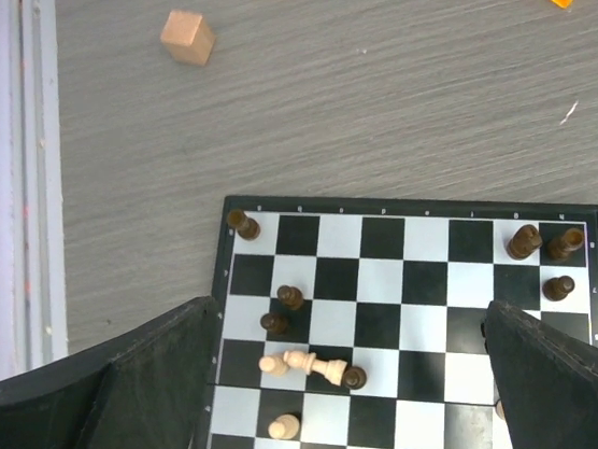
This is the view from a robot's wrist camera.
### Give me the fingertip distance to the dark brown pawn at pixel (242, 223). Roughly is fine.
Roughly 20 cm.

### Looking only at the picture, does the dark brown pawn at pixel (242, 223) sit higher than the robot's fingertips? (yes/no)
Yes.

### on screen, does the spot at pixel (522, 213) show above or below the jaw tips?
The spot at pixel (522, 213) appears above the jaw tips in the 2D image.

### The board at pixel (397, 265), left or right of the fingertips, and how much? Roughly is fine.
Should be 3 cm to the right.

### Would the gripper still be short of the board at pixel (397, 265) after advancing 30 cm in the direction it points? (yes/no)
no

